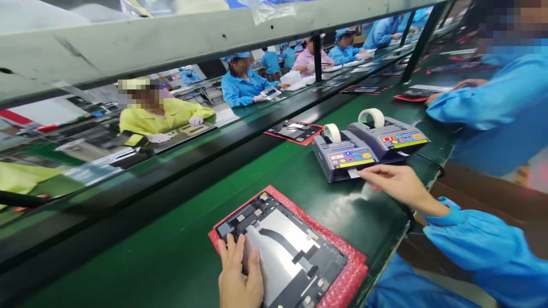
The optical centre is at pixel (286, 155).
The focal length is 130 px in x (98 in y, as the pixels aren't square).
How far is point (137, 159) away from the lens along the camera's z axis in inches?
29.33

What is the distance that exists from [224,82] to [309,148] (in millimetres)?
1128

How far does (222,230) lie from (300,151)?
403 mm

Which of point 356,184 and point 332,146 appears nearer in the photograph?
point 332,146

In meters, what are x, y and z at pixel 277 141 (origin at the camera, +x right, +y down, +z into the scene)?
(-0.044, -0.088, 0.639)

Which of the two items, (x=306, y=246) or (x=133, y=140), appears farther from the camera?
(x=133, y=140)

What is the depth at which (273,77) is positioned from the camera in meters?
4.10

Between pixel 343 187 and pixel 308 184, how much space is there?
0.10 metres

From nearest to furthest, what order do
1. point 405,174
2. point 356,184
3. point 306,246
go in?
1. point 405,174
2. point 306,246
3. point 356,184

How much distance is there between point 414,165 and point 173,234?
0.74 metres

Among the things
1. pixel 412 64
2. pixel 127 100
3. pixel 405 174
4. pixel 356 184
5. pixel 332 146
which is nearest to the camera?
pixel 405 174

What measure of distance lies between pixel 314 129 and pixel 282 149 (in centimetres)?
21.6

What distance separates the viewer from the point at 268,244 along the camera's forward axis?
276mm

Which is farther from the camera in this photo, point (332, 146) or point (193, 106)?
point (193, 106)

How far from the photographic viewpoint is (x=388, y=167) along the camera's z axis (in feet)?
0.81

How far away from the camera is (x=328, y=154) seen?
0.32m

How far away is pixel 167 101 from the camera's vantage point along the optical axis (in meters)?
0.94

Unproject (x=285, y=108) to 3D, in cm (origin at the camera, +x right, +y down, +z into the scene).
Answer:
(-0.6, -57.3, 125.4)

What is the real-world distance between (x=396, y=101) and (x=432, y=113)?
28.5 cm

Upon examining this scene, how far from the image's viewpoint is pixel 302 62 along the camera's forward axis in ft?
4.95

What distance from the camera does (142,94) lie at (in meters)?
0.89

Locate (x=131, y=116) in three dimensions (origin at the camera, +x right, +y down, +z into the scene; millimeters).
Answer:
(-996, -331, 863)

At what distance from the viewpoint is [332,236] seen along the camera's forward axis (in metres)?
0.26
